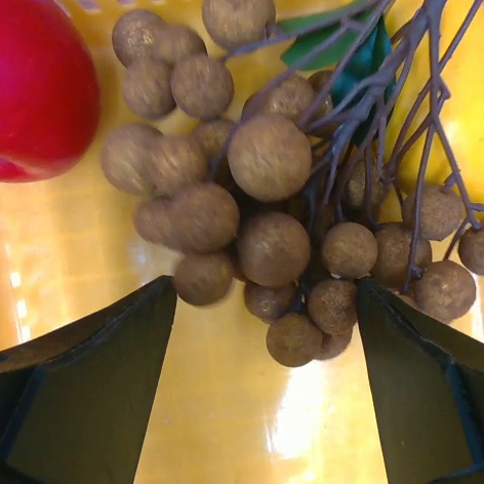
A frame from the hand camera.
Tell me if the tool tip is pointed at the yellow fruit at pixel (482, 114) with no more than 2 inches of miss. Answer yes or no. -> No.
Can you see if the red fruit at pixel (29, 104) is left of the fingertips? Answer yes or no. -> Yes.
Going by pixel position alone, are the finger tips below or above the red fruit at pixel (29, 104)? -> Below.
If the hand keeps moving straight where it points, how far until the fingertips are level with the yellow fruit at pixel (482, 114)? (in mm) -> Around 43 millimetres.
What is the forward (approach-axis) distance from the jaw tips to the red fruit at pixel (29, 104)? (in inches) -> Around 1.7 inches.
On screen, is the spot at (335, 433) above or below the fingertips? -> Below.
